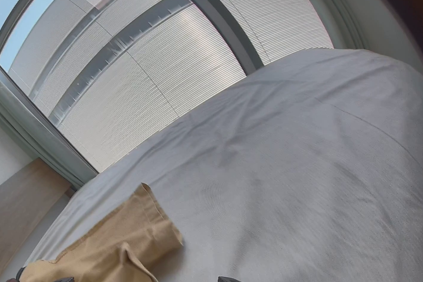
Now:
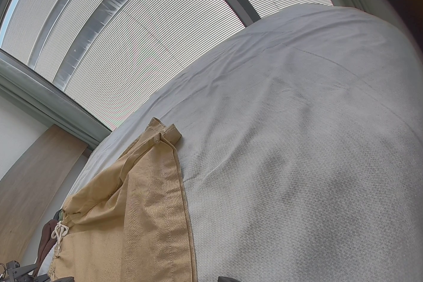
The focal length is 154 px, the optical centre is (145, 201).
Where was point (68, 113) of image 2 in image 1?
[54, 149]
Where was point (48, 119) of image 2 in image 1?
[33, 151]
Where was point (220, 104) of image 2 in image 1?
[249, 194]
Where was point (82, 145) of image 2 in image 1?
[65, 184]
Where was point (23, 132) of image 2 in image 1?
[5, 161]
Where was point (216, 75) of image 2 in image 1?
[227, 133]
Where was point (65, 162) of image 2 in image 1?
[44, 201]
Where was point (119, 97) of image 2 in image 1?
[109, 139]
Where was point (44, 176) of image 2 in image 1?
[19, 214]
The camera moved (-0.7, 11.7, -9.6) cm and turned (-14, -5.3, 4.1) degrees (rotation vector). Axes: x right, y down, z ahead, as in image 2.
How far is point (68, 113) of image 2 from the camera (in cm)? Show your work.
Same point in image 1: (54, 149)
Lens distortion: too large to triangulate
Depth by eye ≈ 110.8 cm
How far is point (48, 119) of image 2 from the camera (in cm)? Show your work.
Same point in image 1: (33, 151)
Lens distortion: too large to triangulate
Depth by eye ≈ 115.8 cm
